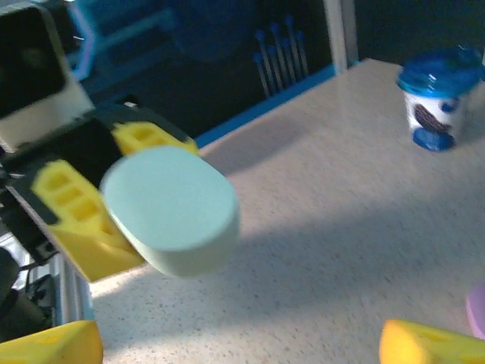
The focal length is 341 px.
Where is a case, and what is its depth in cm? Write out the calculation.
Position in the image: (173, 209)
Opposite edges: (134, 246), (217, 170)
Span in the image = √((217 - 134)² + (246 - 170)²) = 113 px
Real span ≈ 4.2 cm
Distance from the camera = focal length · real span / span in the image = 341 · 4.2 / 113 = 12.7 cm
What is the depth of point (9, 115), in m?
0.15
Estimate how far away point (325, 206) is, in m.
0.46
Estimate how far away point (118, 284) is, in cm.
47.6
